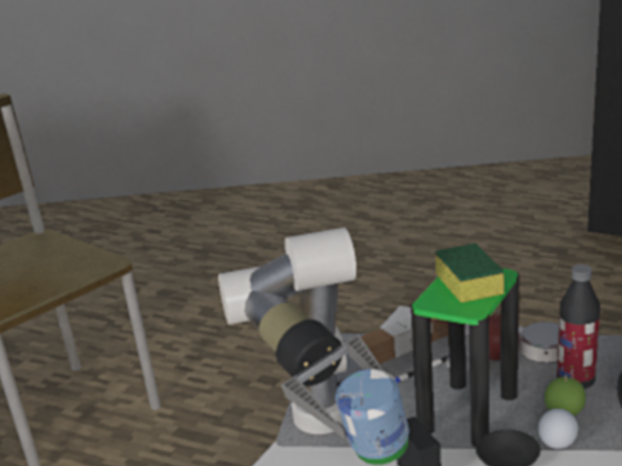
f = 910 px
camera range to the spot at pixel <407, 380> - 4.8 ft.
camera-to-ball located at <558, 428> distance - 4.0 ft.
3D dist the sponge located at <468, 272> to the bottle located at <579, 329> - 0.8 ft.
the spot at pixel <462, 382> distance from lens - 4.6 ft.
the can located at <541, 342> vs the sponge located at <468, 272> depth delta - 0.7 ft.
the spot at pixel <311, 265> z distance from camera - 3.7 ft.
